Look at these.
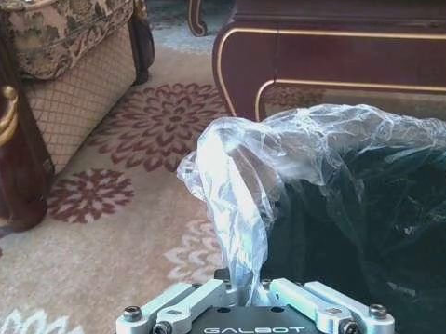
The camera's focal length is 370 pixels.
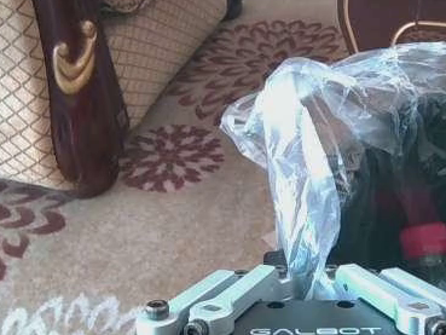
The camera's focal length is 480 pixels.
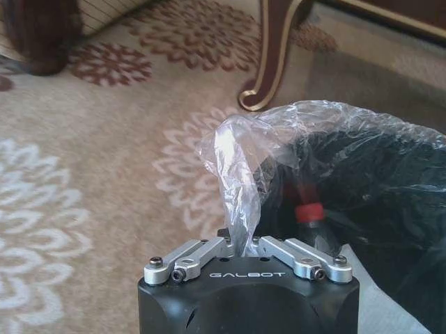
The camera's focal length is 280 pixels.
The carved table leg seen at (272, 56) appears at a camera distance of 63.6 centimetres.
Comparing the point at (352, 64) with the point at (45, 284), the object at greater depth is the point at (352, 64).
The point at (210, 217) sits 51.5 centimetres from the camera.
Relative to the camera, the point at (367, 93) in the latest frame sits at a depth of 96.6 centimetres.
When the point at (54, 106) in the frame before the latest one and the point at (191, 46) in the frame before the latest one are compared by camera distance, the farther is the point at (191, 46) in the frame before the latest one.
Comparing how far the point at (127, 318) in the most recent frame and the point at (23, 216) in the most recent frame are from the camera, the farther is the point at (23, 216) in the most recent frame.
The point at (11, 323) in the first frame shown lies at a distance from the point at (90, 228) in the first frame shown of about 25.6 centimetres.
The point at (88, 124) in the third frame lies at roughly 59.9 centimetres from the camera.
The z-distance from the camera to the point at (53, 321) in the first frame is 65.2 centimetres.
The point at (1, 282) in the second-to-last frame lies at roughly 80.1 centimetres from the camera.
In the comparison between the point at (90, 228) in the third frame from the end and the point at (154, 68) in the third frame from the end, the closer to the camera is the point at (90, 228) in the third frame from the end.
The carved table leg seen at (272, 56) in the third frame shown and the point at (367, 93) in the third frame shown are 51.6 centimetres apart.
